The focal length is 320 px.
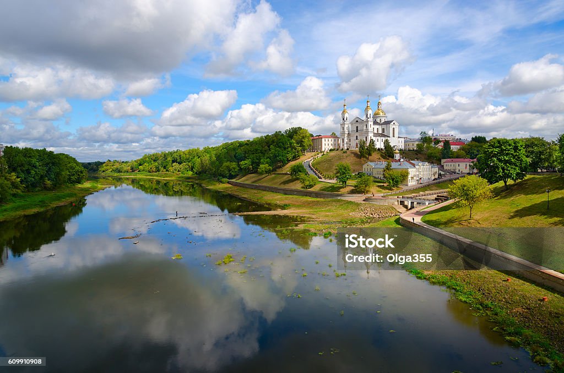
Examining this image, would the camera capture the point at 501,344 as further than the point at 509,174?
No

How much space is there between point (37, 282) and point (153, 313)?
14.3 metres

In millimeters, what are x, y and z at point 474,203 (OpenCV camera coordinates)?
(26834, 2419, 45250)

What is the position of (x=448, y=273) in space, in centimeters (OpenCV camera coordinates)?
(1578, 821, 3073)

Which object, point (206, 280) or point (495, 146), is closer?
point (206, 280)

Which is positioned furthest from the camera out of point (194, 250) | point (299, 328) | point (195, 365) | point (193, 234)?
point (193, 234)

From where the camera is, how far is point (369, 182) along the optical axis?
72.3 m

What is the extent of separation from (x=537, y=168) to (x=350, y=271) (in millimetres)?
62277

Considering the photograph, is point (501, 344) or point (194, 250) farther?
point (194, 250)

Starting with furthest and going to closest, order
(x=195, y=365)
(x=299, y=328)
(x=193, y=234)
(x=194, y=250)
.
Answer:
(x=193, y=234) → (x=194, y=250) → (x=299, y=328) → (x=195, y=365)

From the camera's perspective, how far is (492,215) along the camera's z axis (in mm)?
42406

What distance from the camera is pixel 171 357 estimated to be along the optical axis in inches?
734

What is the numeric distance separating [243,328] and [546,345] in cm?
1776

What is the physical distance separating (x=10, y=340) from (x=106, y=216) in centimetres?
4810

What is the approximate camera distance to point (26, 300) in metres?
25.8

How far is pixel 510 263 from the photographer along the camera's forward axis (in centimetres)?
2831

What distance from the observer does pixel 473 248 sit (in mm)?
33094

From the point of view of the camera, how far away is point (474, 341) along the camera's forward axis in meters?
19.5

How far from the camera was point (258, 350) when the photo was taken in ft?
63.2

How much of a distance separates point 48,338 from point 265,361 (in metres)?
14.1

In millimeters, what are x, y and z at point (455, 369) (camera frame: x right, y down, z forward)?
(9134, 9655, 17062)

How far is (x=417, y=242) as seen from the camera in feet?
132

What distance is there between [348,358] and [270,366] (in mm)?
4396
